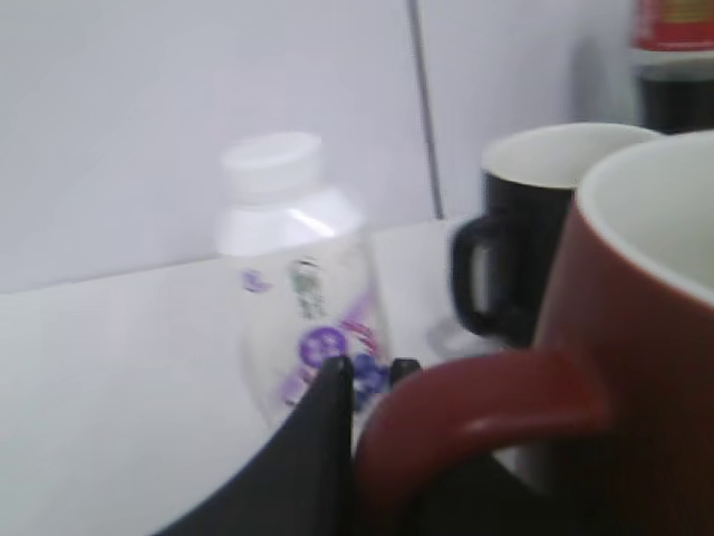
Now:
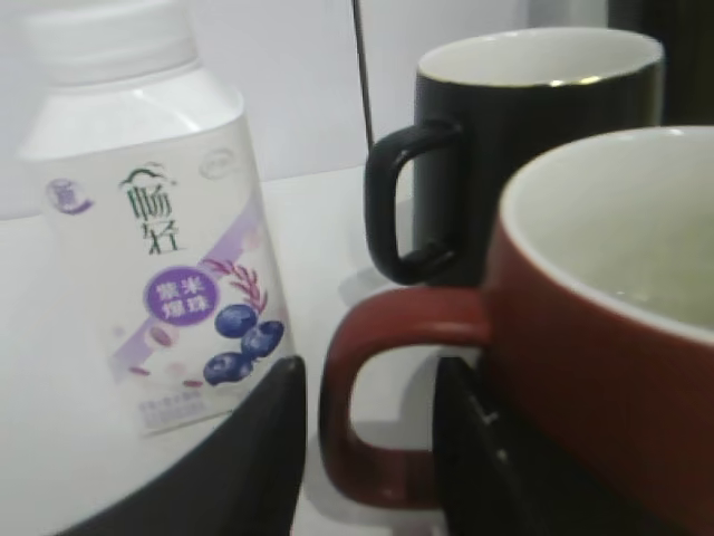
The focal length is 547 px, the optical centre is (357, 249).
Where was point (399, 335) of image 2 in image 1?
moved
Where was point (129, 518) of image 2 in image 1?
on the gripper
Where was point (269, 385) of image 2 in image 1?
on the gripper
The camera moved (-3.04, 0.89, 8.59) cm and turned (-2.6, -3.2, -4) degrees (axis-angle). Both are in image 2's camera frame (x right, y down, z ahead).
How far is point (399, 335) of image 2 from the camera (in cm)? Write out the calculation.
Same point in image 1: it moved, so can't triangulate
Estimated depth ≈ 9.7 cm
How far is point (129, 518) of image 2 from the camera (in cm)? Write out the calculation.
Same point in image 1: it moves with the camera, so can't triangulate
Estimated depth ≈ 6.3 cm
